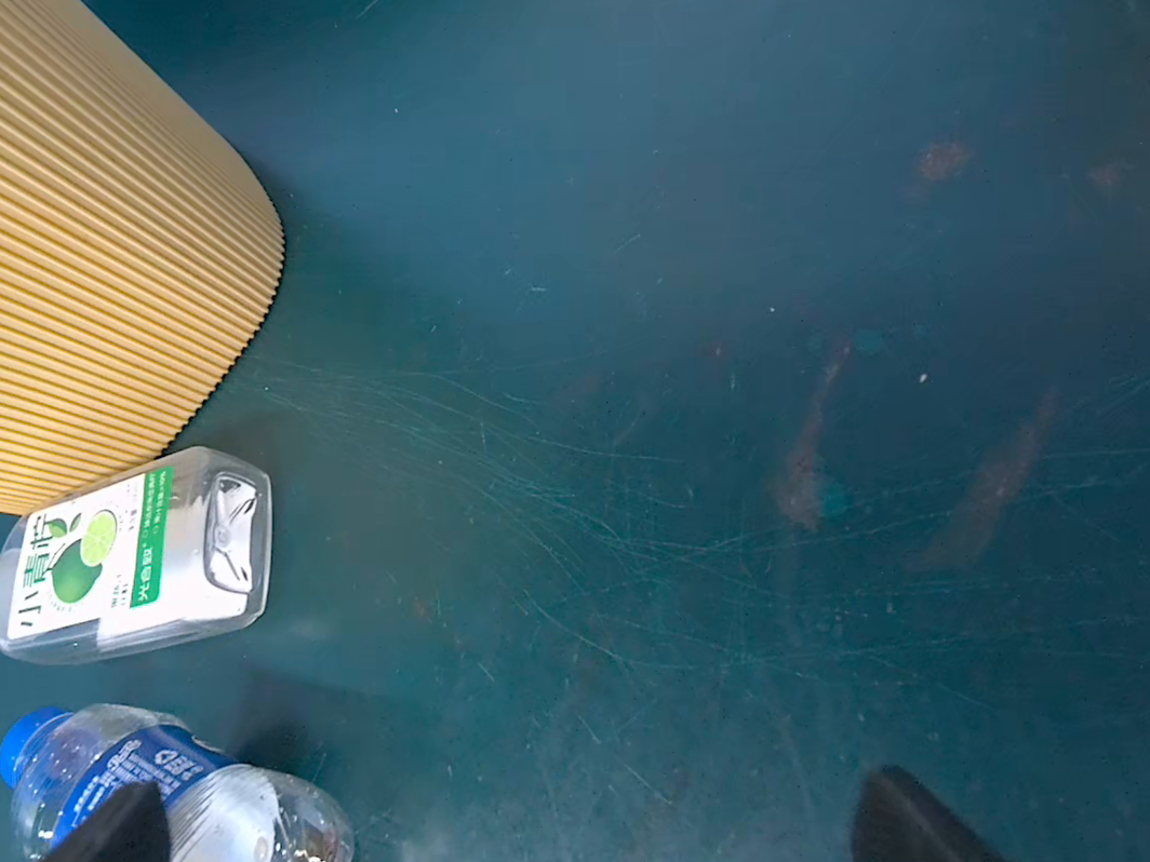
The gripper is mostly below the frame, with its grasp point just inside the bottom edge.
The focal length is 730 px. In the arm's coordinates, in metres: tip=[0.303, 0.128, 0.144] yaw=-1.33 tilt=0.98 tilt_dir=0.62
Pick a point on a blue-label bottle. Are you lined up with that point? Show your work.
Blue-label bottle: pixel (216, 848)
Where the gripper would land if it went straight down: (710, 777)
Gap right in the image ≈ -0.134 m
Gap up in the image ≈ -0.018 m
Image right, in the arm's axes = (cos(yaw), sin(yaw)) = (cos(-1.33), sin(-1.33)) = (0.238, -0.971)
Image up, in the arm's axes = (-sin(yaw), cos(yaw)) = (0.971, 0.238)
Move = gap right × image right + gap up × image up = -0.134 × (0.238, -0.971) + (-0.018) × (0.971, 0.238) = (-0.049, 0.126) m
Goal = tip + move = (0.303, 0.128) + (-0.049, 0.126) = (0.254, 0.254) m
Distance to move = √((-0.049)² + 0.126²) = 0.135 m
Lined up (within 0.02 m)? 0.135 ≥ 0.02, so no
